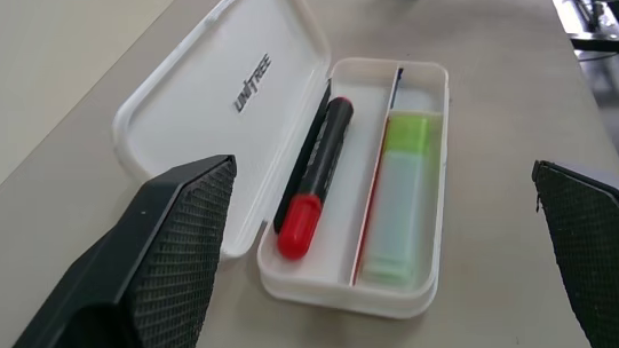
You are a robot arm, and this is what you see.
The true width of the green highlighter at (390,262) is 0.029 m.
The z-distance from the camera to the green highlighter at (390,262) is 0.228 m.
